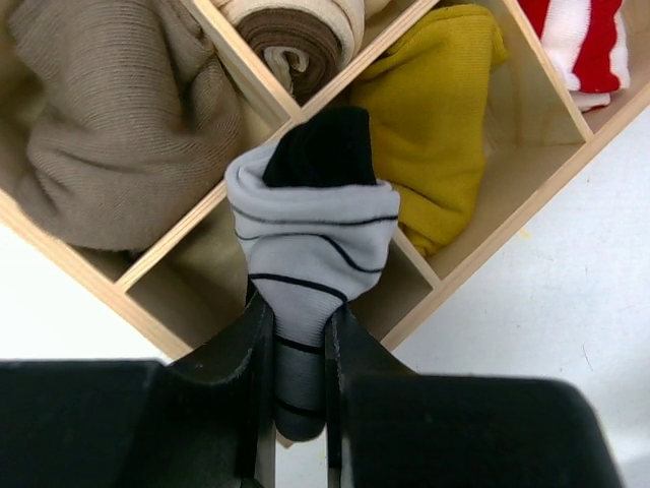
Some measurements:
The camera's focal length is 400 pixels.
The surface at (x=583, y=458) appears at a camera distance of 3.0 cm.
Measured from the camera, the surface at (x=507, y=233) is 14.3 cm away.
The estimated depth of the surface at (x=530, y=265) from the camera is 20.9 cm.
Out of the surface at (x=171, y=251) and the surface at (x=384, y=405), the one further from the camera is the surface at (x=171, y=251).
